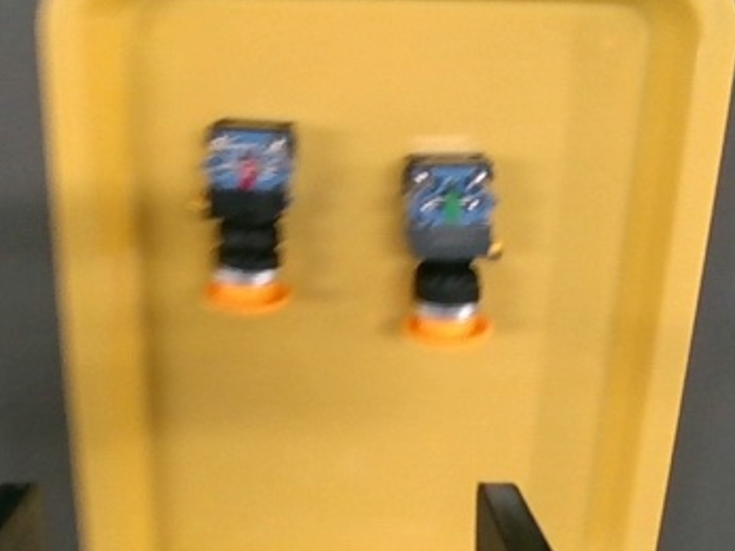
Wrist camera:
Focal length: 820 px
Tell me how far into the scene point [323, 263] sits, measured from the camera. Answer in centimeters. Roughly 36.9 cm from the viewpoint.
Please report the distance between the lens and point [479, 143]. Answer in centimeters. 35.1 cm.
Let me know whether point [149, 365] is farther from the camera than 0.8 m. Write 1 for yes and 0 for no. 0
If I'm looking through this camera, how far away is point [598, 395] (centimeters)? The camera is 39.4 cm from point [598, 395].
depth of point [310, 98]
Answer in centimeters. Depth: 34.2 cm.
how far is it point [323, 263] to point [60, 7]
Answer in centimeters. Straight line: 15.4 cm.
